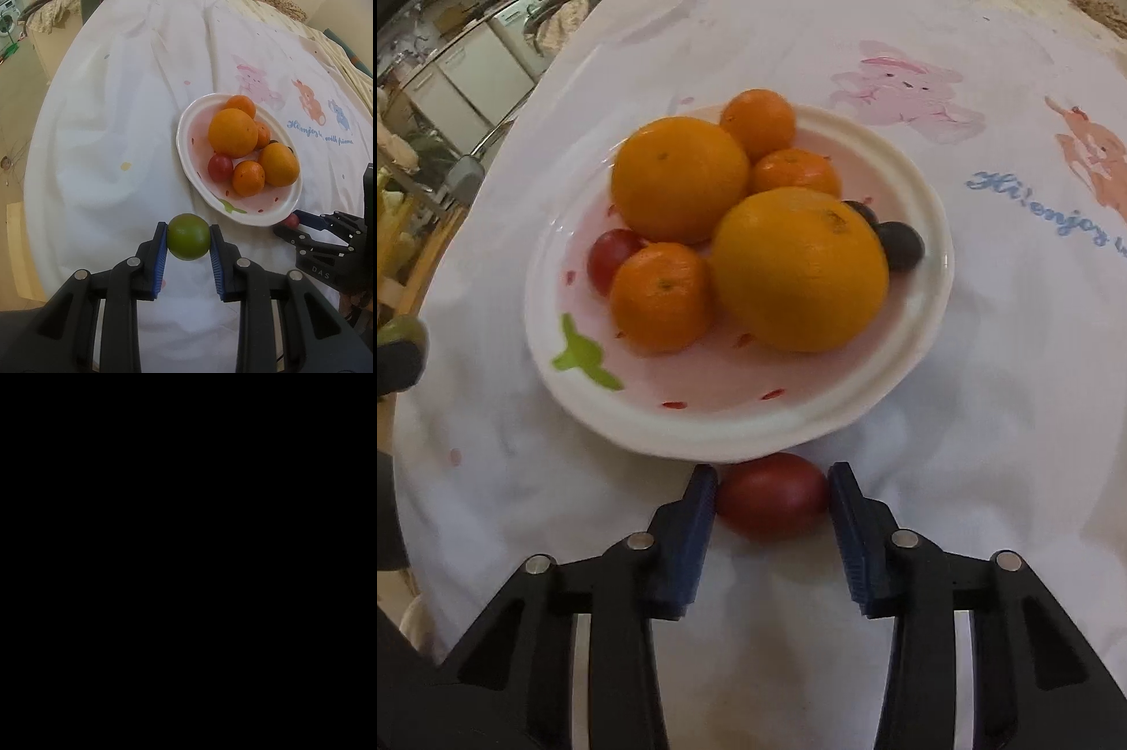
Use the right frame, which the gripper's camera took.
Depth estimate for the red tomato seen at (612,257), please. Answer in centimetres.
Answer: 14.4 centimetres
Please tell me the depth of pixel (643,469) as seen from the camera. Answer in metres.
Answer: 0.135 metres
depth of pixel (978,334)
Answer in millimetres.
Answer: 123 millimetres
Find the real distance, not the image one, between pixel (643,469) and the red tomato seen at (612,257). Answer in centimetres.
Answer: 9.2 centimetres
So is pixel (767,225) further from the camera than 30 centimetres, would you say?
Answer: No
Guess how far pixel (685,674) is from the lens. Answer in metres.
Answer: 0.099 metres
